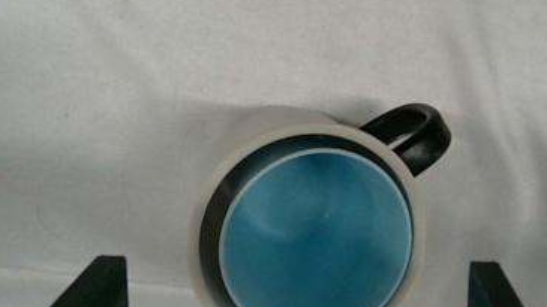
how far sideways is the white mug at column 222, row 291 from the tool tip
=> 3 cm left
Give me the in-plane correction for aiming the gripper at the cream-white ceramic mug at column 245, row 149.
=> 2 cm left, 3 cm up
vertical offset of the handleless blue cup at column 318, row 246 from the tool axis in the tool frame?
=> 4 cm down
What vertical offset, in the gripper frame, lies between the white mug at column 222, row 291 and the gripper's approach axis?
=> 3 cm down
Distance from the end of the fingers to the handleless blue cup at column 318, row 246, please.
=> about 13 cm
